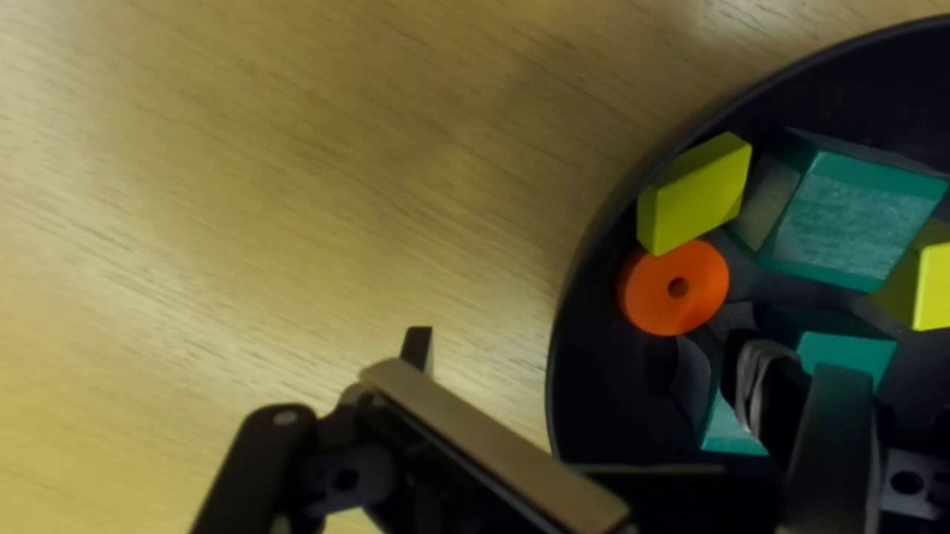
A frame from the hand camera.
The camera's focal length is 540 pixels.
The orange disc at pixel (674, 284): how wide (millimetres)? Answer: 37 mm
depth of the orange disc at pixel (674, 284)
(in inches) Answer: 7.3 in
